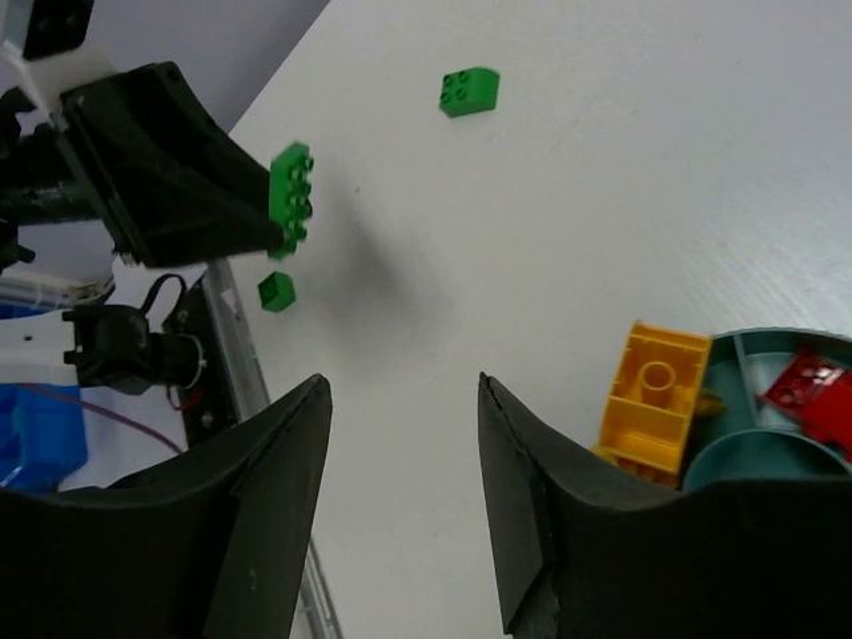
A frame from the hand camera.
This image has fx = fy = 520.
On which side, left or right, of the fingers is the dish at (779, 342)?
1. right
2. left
1.
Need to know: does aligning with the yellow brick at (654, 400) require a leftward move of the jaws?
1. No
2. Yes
1.
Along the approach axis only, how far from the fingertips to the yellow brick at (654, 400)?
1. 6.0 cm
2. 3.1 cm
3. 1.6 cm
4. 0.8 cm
2.
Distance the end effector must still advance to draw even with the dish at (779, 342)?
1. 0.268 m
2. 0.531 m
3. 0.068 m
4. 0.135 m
3.
